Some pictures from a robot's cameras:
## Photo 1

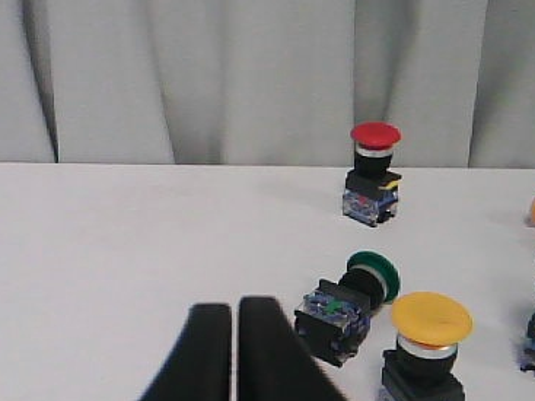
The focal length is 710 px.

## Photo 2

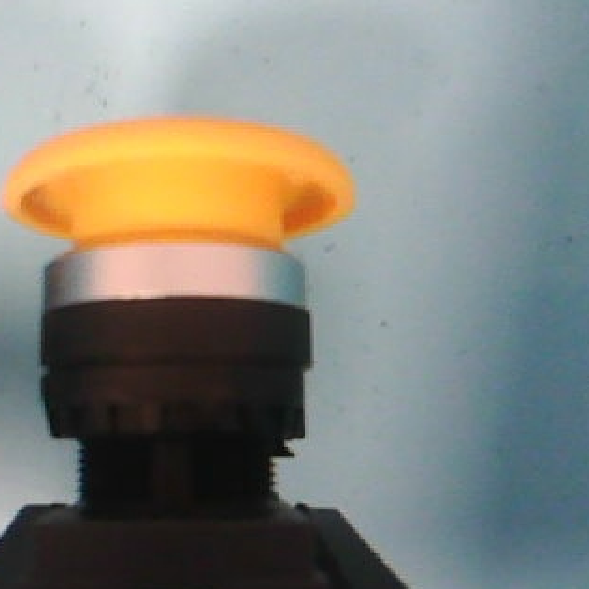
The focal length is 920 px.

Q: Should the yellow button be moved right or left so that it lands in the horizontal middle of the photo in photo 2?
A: right
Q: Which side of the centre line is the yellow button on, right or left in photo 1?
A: right
